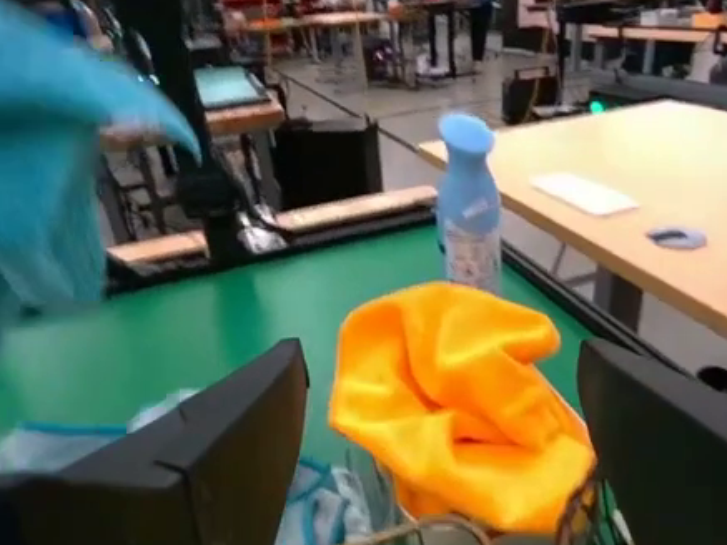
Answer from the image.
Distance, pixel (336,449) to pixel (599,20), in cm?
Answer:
399 cm.
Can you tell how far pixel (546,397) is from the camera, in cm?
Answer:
34 cm.
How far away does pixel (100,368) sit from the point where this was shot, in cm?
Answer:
63 cm.
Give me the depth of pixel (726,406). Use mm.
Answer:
71 mm.
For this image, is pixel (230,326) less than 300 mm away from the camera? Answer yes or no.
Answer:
No.
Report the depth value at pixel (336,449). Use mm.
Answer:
468 mm.
